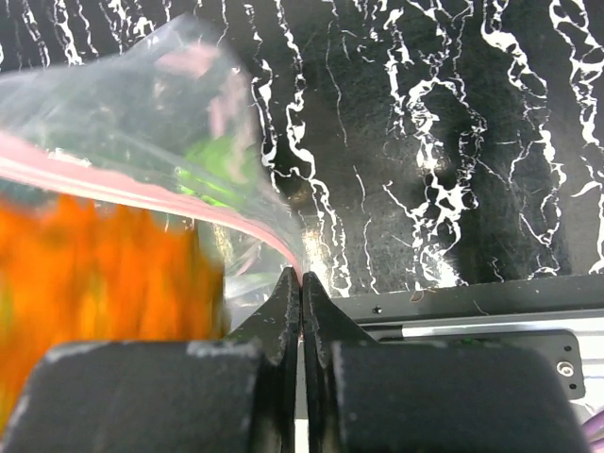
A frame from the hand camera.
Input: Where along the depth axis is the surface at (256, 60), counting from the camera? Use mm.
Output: 428 mm
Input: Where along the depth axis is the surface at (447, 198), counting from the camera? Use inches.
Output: 15.0 in
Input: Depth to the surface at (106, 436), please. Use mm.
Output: 29 mm
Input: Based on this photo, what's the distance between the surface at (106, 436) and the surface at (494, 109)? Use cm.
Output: 40.2 cm
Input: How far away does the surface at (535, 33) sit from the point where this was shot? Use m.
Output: 0.331 m
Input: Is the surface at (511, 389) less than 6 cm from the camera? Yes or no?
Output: Yes
